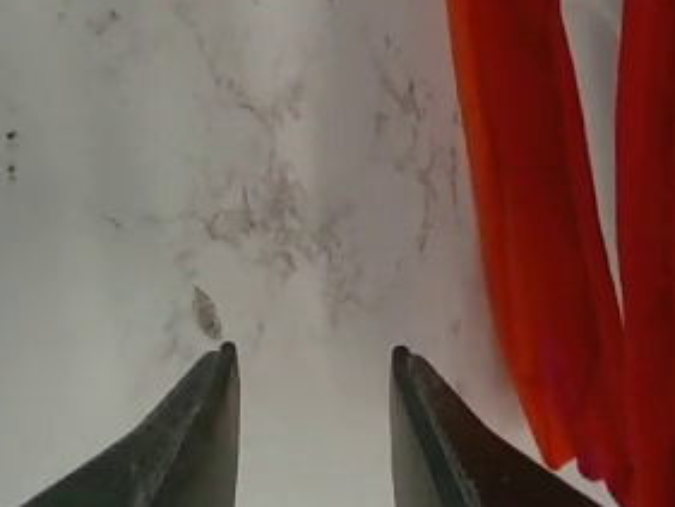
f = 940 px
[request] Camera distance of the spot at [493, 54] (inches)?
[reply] Close to 8.9 in.
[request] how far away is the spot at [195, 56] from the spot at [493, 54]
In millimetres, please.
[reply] About 77 mm.
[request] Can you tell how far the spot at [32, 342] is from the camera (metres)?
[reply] Approximately 0.174 m.
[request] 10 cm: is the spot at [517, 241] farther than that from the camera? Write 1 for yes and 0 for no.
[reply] 1
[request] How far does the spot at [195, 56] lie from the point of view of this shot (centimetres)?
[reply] I'd estimate 18.7 cm.
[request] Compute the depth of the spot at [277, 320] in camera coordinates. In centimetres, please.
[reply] I'd estimate 21.4 cm.
